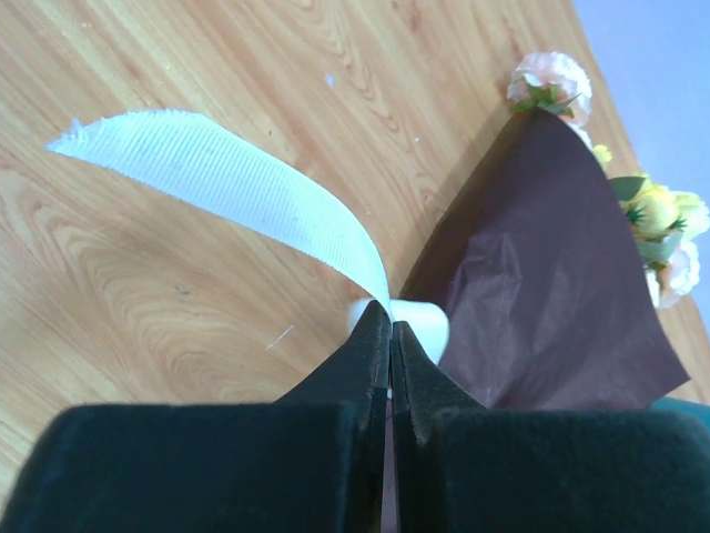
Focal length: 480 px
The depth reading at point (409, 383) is 4 inches.
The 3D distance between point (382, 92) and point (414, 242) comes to 4 inches.
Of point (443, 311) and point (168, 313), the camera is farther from point (443, 311).
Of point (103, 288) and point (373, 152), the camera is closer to point (103, 288).
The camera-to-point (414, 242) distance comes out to 14 inches.
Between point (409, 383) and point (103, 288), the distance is 8 inches.
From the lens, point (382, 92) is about 14 inches away.
